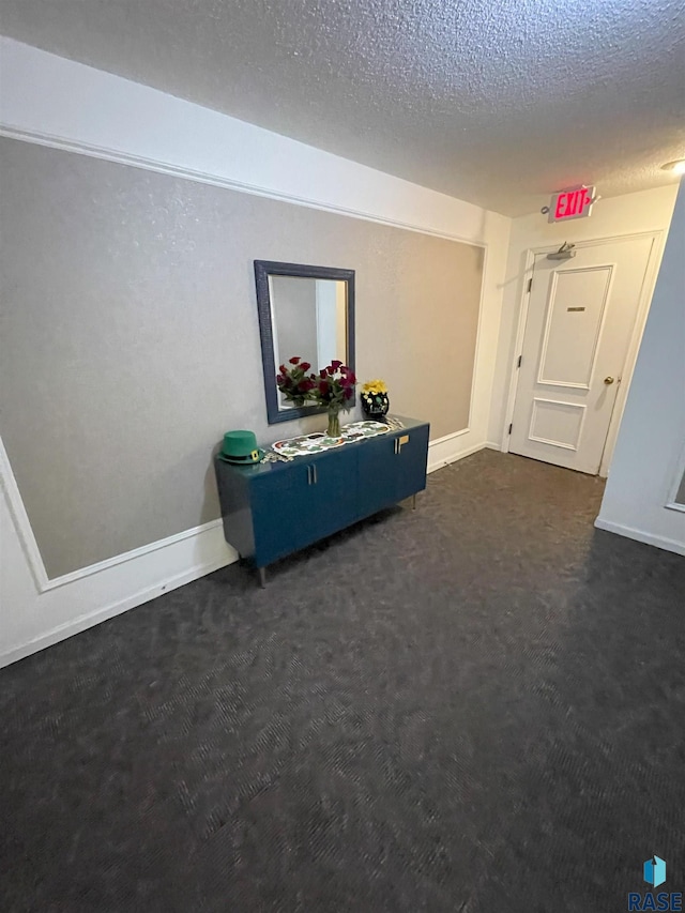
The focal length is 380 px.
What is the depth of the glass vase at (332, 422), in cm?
253.1
